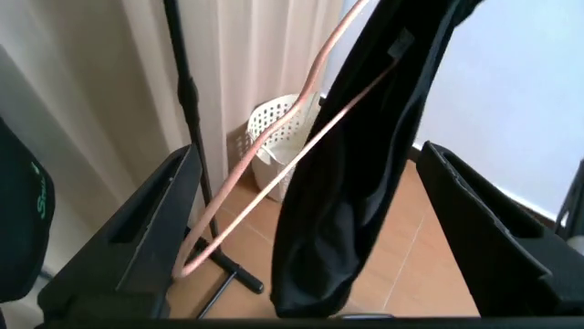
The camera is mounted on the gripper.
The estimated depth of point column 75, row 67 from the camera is 0.507 m.
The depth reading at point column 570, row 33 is 0.905 m.
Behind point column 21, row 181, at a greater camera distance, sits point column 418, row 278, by 0.735 m.
